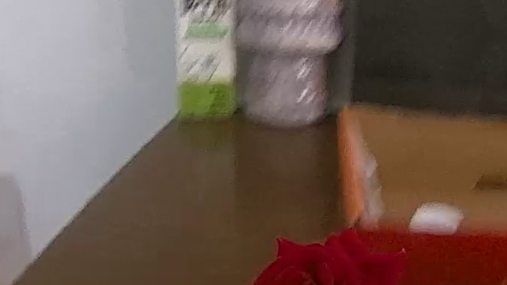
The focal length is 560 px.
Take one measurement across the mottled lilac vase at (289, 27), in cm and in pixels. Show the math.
True size ≈ 12.4 cm
Edge pixels: (237, 26), (340, 28)
Size in the image = √((340 - 237)² + (28 - 26)²) = 103 px
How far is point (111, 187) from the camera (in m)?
0.50
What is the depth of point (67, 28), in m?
0.78
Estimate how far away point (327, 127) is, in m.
0.69
